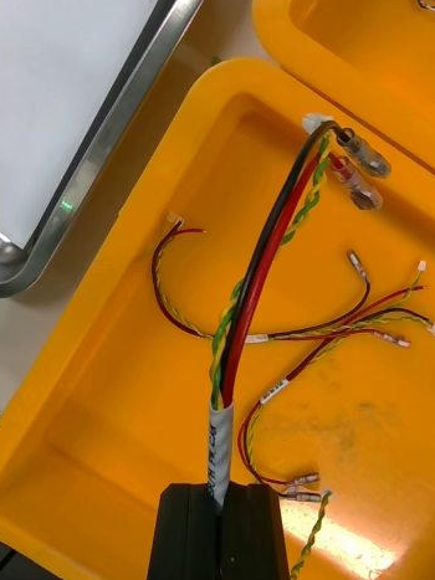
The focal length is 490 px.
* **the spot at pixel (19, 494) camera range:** 31.5 cm.
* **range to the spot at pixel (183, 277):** 30.4 cm.
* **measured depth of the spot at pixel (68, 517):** 32.2 cm.
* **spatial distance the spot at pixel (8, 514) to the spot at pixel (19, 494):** 1.7 cm.
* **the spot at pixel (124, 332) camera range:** 32.1 cm.
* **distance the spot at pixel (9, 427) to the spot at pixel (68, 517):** 8.5 cm.
